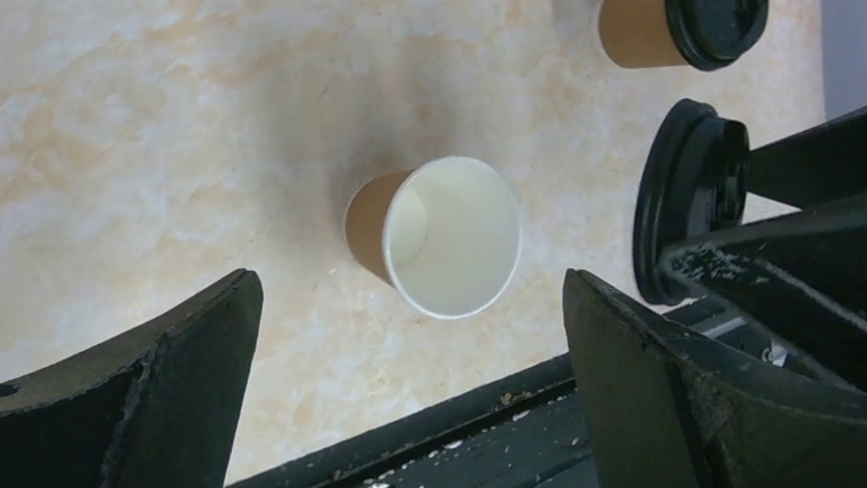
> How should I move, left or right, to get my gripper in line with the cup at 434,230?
right
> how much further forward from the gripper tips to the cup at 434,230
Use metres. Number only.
0.163
